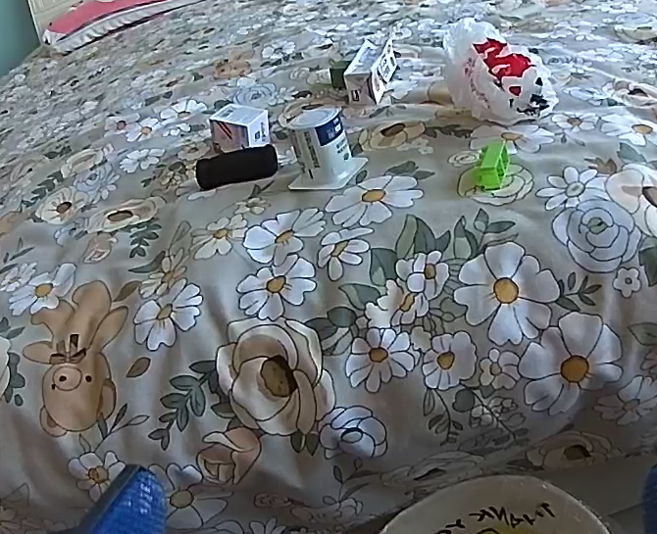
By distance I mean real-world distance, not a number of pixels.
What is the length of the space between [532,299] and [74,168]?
68.4cm

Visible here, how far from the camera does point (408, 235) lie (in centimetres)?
46.3

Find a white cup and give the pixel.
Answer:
(321, 143)

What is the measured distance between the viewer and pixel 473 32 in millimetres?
552

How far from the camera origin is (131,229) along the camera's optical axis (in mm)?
606

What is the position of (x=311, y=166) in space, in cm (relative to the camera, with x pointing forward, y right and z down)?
(55.9, -1.7, -9.5)

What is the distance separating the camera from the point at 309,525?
0.523 metres

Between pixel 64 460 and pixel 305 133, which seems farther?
pixel 305 133

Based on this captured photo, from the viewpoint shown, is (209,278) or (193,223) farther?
(193,223)

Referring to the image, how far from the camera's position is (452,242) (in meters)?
0.451

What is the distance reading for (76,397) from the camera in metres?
0.441

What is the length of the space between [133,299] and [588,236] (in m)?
0.375

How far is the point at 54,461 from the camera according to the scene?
42.2 cm

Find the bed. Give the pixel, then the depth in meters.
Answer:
[402,339], 0.425 meters

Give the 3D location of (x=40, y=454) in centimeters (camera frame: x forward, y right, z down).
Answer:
(42.4, -23.4, 14.3)

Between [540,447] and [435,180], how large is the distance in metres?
0.268

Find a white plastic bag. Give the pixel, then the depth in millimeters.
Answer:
(500, 79), 530 millimeters

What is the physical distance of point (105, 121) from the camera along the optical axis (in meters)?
0.959

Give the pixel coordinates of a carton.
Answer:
[373, 72]

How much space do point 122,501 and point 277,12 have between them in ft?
4.713

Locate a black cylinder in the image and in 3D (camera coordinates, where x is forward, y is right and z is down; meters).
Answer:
(237, 168), at (0.623, -0.096, -0.104)
